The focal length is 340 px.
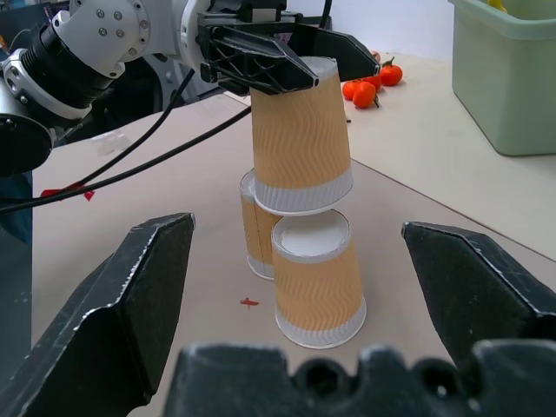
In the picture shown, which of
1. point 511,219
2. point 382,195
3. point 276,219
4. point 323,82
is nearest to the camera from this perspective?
point 323,82

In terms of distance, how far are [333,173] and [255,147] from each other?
0.166 feet

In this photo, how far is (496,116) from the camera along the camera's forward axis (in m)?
0.394

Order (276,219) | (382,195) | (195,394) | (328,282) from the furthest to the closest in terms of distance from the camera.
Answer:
(382,195) > (276,219) > (328,282) > (195,394)

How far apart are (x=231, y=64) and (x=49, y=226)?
37.5 cm

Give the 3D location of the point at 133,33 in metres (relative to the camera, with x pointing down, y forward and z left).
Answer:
(-0.122, 0.243, 0.100)

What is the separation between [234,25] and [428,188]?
0.926 feet

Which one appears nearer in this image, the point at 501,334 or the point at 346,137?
the point at 501,334

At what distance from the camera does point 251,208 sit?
27.4 cm

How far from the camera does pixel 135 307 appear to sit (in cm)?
6.1

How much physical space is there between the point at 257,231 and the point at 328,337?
3.82 inches

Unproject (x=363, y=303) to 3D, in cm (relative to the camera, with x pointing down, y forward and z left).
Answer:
(7.2, 25.3, -6.5)

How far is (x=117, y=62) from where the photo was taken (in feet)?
0.852

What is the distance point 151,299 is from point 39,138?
10.77 inches

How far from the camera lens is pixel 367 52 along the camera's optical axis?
204mm

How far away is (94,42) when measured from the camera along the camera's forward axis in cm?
24.1

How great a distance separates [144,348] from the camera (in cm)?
6.4

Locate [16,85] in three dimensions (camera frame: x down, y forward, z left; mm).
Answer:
(-90, 257, 193)

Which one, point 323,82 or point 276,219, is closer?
point 323,82

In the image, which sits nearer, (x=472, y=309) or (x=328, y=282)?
(x=472, y=309)

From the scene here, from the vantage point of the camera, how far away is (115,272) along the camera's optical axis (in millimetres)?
62

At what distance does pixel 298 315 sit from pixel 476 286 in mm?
178

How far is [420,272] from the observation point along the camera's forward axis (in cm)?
9.3
